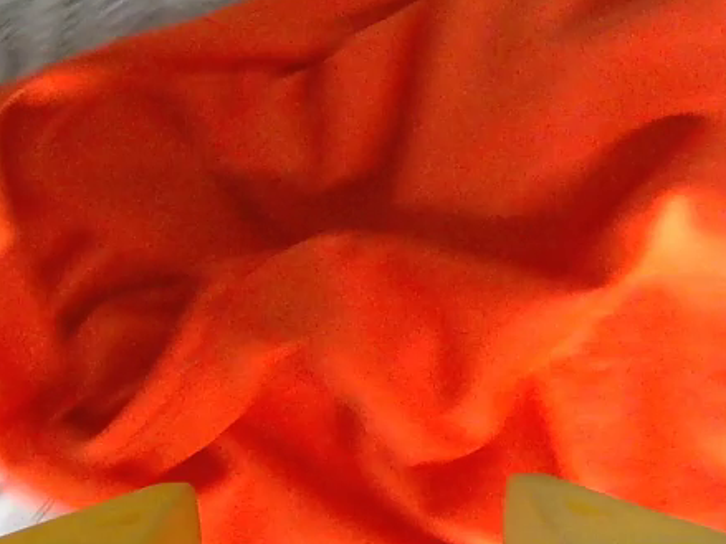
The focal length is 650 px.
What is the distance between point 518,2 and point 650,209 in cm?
8.3

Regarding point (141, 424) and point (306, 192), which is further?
point (306, 192)

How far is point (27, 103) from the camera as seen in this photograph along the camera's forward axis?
186mm

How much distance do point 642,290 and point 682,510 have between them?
7.3cm

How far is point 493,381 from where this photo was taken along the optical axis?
0.594ft

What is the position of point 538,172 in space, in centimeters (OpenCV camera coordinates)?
(5.5, -3.1, 20.3)

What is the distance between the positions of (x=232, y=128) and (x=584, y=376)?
0.138 meters

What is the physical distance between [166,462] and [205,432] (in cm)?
1.5

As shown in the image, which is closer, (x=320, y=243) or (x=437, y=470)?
(x=320, y=243)

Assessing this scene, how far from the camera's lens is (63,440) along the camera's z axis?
6.93 inches

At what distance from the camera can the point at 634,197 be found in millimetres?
189

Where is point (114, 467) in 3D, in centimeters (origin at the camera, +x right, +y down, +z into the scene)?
(-6.9, 5.4, 17.5)

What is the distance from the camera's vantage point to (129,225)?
200mm

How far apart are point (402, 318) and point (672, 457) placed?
106mm

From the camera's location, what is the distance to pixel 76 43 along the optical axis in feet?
0.678

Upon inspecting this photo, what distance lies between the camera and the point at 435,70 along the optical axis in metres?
0.214

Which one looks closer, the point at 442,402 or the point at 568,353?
the point at 442,402

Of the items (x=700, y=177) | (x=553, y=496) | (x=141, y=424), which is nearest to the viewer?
(x=553, y=496)

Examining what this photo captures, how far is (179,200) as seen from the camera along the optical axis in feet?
0.672

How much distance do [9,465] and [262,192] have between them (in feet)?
0.360

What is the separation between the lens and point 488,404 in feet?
0.609

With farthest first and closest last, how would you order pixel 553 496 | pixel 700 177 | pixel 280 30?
1. pixel 280 30
2. pixel 700 177
3. pixel 553 496

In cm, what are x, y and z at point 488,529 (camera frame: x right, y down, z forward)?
(3.8, 7.9, 19.7)
